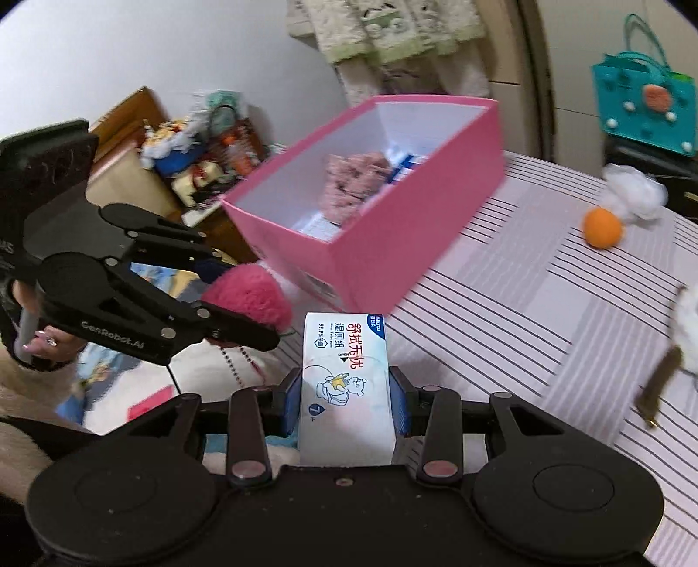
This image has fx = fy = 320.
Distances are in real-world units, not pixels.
distance from the spot at column 436, row 69 to the spot at column 582, row 170 is roughly 64.2 cm
distance from the spot at column 526, row 214 to the spot at column 244, row 158 is roughly 100.7 cm
distance from the spot at column 507, row 542 to the spot at column 531, row 169 is roughly 45.6 cm
Between the spot at column 118, row 345 and the spot at column 507, row 542, the one that comes first in depth is the spot at column 507, row 542.
The spot at column 436, row 69 sits 94.6 cm from the camera.
In this photo, of the spot at column 531, row 169 and the spot at column 244, row 158, the more distant one is the spot at column 244, row 158.
In this image, the depth of the spot at column 526, row 214 is roughly 31.7 cm.
The camera is separated from the spot at column 582, row 170 by 83.0 cm.
